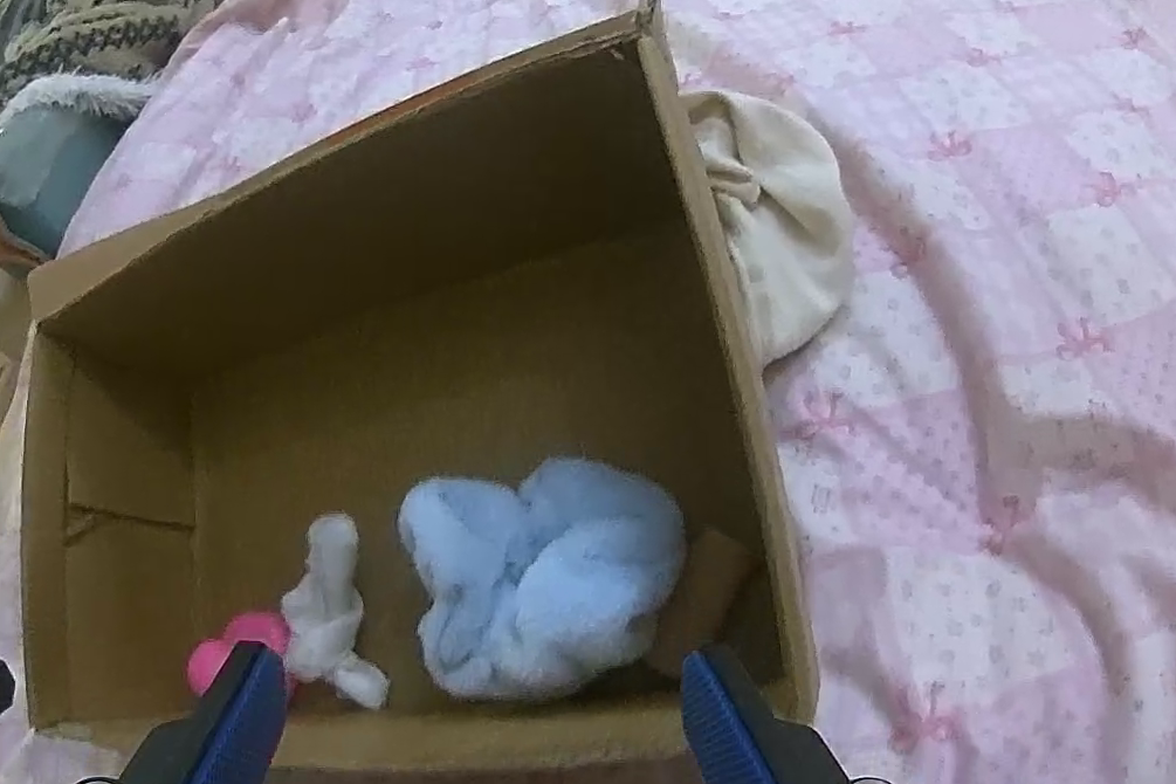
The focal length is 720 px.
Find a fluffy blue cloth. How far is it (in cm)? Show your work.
Location: (549, 582)
Edge pixels: (433, 598), (684, 556)
Size in pixels = sqrt((684 - 433)^2 + (598 - 556)^2) = 254 px
Real size ≈ 7.8 cm
Distance from the camera = focal length * real size / size in pixels = 720 * 7.8 / 254 = 22.1 cm
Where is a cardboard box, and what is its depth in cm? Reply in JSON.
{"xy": [490, 281], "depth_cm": 29.6}
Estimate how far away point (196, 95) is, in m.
0.633
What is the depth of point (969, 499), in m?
0.222
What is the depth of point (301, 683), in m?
0.295
